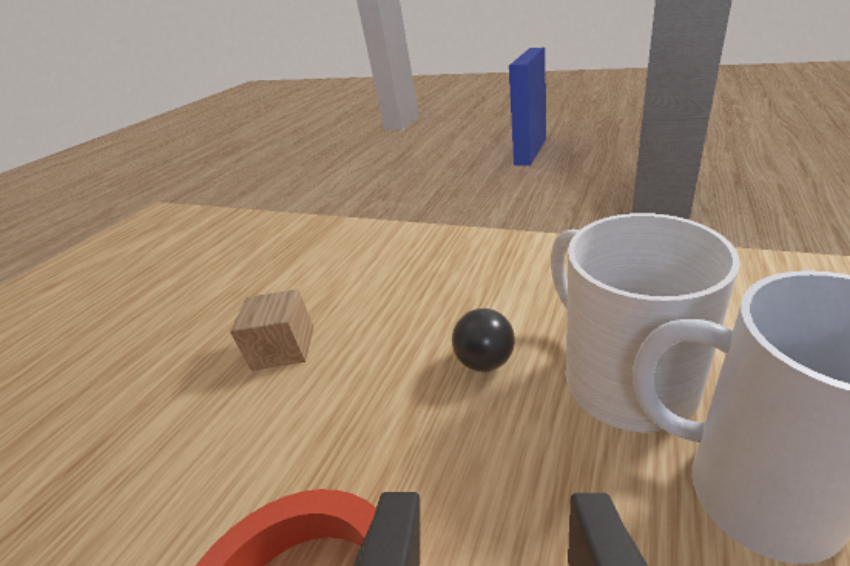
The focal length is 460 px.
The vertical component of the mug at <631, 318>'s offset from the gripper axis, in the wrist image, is 2 cm up.
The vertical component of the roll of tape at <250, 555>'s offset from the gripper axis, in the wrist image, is 9 cm down.
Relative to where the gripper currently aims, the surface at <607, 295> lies 6 cm right and 3 cm up.
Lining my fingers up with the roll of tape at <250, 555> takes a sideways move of 11 cm left.
